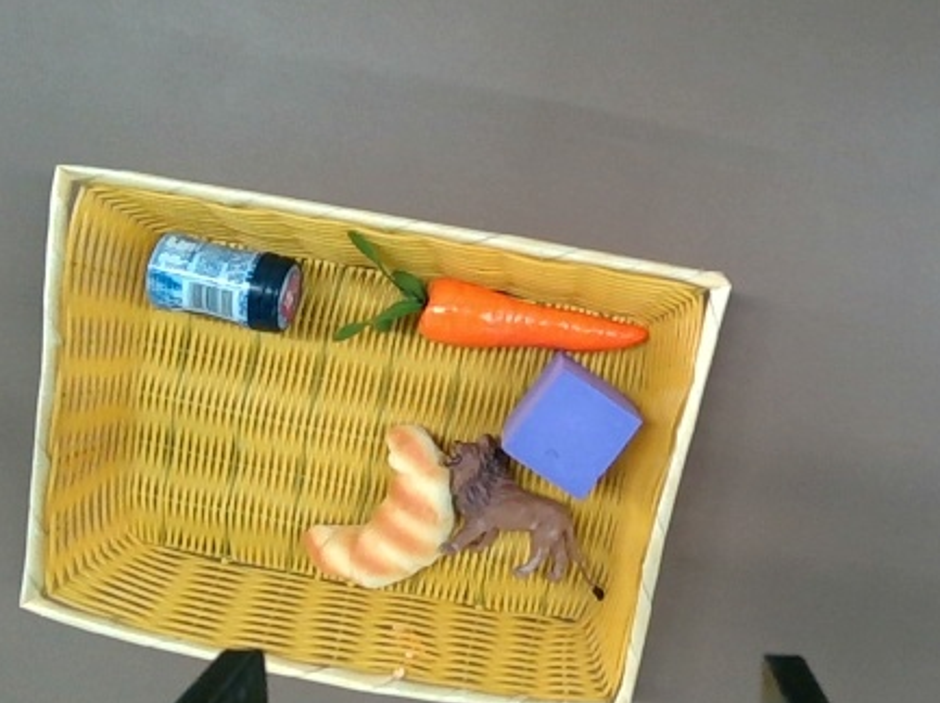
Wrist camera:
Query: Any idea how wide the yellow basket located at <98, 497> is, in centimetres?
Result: 38.4
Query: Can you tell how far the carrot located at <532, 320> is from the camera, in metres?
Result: 0.530
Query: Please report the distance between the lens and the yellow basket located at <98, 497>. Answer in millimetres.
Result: 550
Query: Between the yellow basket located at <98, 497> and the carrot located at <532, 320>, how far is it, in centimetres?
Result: 31.1
